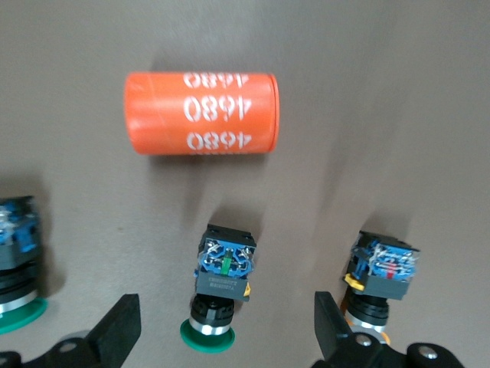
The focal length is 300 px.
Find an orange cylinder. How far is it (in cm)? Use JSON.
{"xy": [179, 113], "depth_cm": 15.6}
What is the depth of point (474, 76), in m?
0.216
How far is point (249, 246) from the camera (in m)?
0.192
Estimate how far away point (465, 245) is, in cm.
24.1
